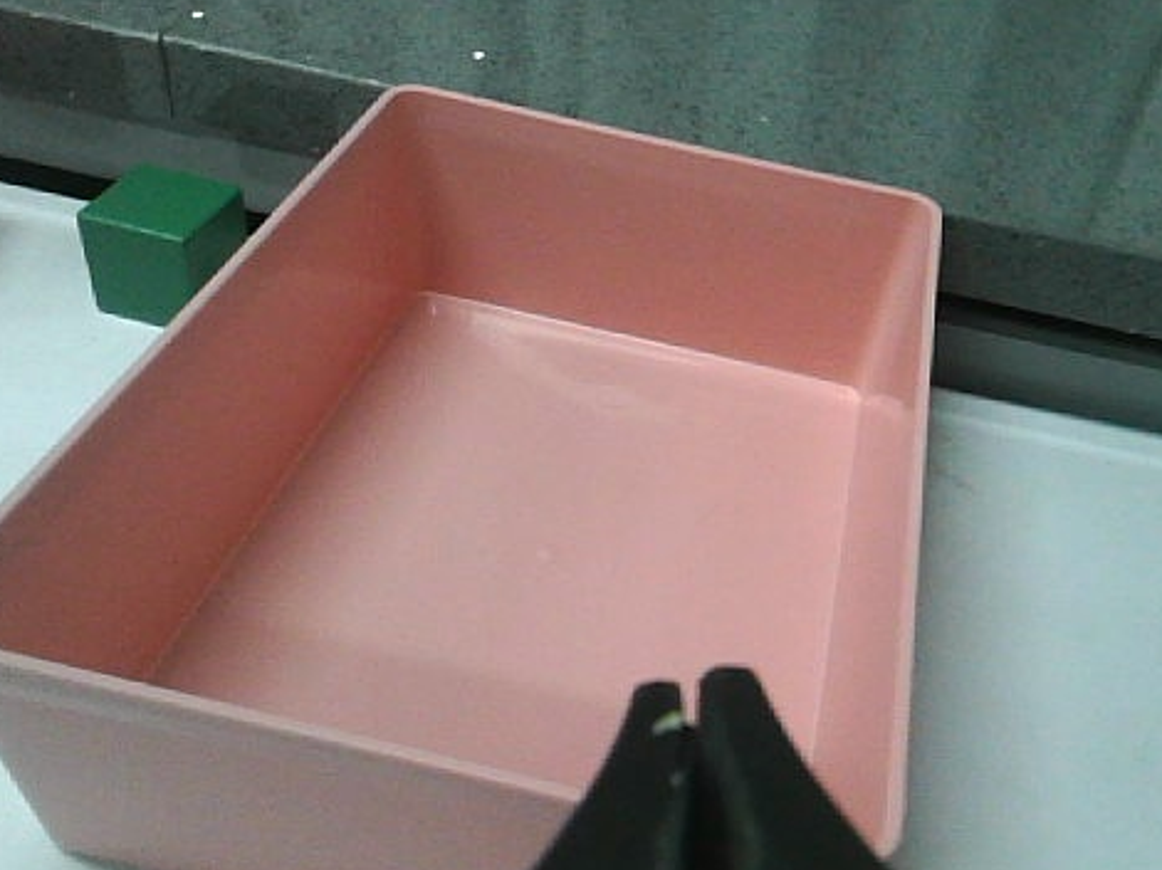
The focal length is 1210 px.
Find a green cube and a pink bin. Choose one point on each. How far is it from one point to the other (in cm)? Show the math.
Green cube: at (164, 228), depth ≈ 51.0 cm
Pink bin: at (537, 421), depth ≈ 52.0 cm
Gap across the image ≈ 17.3 cm
Depth gap = 52.0 - 51.0 = 1.0 cm
Total distance = √(gap across the image² + depth gap²) = √(17.3² + 1.0²) = 17.3 cm
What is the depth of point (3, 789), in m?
0.364
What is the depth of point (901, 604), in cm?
34.4
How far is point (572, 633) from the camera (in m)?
0.435
